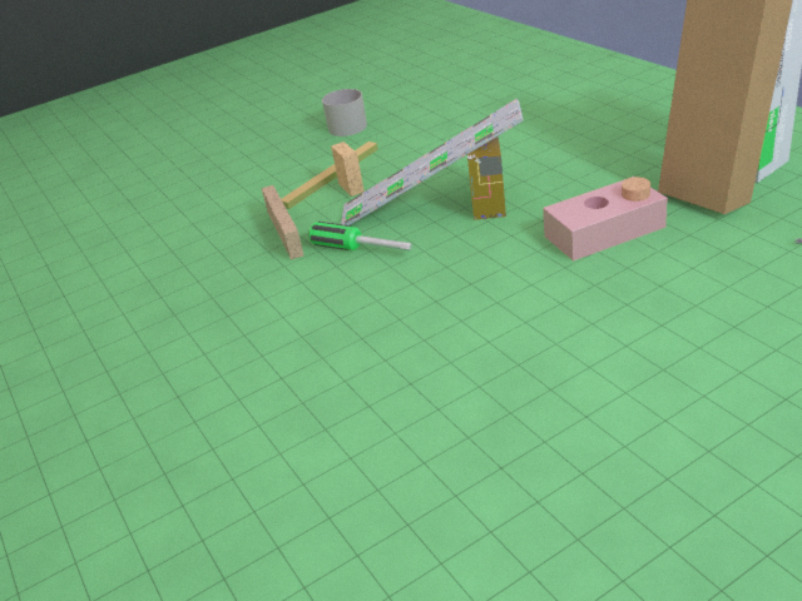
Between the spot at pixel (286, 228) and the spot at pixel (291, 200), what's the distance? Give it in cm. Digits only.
11.2
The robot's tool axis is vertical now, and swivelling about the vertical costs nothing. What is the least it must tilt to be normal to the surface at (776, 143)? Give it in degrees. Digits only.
90
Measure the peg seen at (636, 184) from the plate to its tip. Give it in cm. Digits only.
1.2
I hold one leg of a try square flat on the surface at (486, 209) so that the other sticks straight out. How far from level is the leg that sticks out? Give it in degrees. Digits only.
0
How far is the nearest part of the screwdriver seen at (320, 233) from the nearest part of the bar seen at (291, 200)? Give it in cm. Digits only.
8.7
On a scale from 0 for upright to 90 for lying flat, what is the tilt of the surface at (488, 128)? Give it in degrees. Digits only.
64
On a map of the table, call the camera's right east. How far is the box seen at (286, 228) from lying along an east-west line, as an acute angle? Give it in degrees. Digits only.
70
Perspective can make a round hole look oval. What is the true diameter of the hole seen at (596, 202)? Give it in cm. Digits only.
2.4
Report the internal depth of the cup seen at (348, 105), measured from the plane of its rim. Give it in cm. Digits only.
4.0
